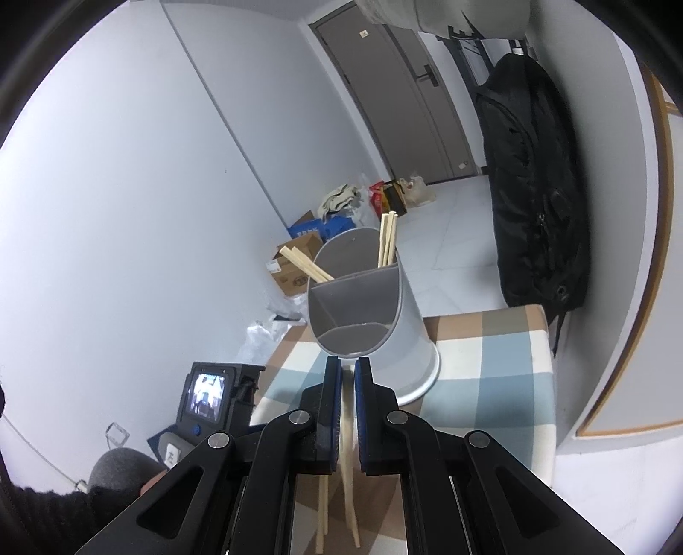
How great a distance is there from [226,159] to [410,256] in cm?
110.1

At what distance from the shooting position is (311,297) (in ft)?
0.932

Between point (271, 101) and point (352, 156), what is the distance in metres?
0.893

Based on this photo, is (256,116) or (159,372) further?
(256,116)

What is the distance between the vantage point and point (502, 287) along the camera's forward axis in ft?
1.421

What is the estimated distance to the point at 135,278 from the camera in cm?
77.1

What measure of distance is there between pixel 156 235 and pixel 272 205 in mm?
680

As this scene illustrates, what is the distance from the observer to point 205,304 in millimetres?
1021

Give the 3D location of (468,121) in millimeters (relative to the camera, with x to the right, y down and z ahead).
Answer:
(994, -1461, 1665)

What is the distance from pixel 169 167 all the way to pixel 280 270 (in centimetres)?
74.6

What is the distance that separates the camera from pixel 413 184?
1853 millimetres

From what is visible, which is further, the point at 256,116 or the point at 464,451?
the point at 256,116

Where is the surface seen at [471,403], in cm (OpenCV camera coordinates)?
(12.8, 11.2, 23.9)

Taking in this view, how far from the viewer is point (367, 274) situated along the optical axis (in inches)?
10.01

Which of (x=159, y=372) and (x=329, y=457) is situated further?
(x=159, y=372)

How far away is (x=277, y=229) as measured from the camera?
4.500ft

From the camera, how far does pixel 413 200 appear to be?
6.151 feet
